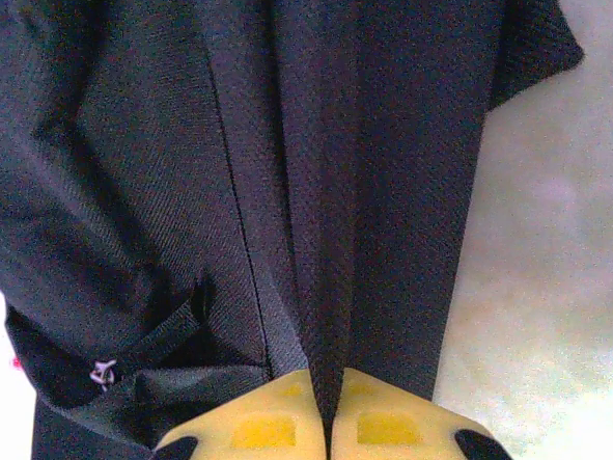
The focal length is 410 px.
> Find the depth of the spot at pixel (605, 405).
[A] 6.2 in
[B] 3.9 in
[C] 2.4 in
[B]
> From this vantage point, how far off is the spot at pixel (160, 222)?
[A] 6.5 in
[B] 12.3 in
[A]
> Which sits closer to the camera, the spot at pixel (598, 309) or the spot at pixel (72, 196), in this frame?
[A] the spot at pixel (72, 196)
[B] the spot at pixel (598, 309)
[B]
